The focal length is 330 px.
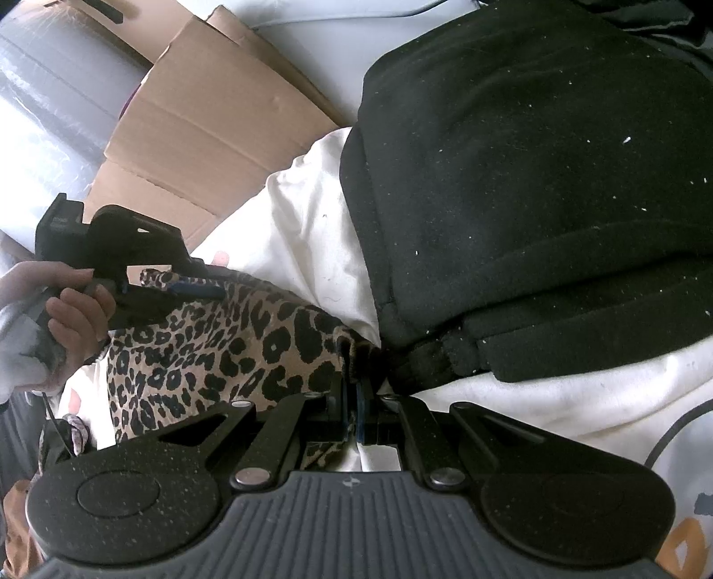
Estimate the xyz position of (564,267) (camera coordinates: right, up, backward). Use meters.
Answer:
(0.072, 0.012, -0.096)

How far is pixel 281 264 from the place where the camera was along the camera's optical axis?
0.252 m

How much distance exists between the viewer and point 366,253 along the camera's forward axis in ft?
0.630

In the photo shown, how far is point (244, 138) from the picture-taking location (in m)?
0.324

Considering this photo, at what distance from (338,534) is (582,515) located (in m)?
0.043

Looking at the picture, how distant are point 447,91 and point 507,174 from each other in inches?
3.32

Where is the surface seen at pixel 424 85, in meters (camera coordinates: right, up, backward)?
(0.046, 0.145, -0.181)

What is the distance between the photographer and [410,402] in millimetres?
93

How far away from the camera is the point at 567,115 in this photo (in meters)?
0.116

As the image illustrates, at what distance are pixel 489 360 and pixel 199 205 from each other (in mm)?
432

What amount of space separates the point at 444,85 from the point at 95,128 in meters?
0.586

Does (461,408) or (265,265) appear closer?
(461,408)

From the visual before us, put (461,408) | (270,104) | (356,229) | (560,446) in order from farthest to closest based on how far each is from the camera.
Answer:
(270,104) > (356,229) > (461,408) > (560,446)

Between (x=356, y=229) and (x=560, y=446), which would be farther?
(x=356, y=229)

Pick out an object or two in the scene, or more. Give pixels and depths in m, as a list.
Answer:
- white sheet (312, 236): 0.245 m
- black garment (535, 178): 0.114 m

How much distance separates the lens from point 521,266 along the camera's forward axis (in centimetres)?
10.6

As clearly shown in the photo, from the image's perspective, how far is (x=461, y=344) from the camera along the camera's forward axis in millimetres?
133

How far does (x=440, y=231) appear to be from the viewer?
141 millimetres
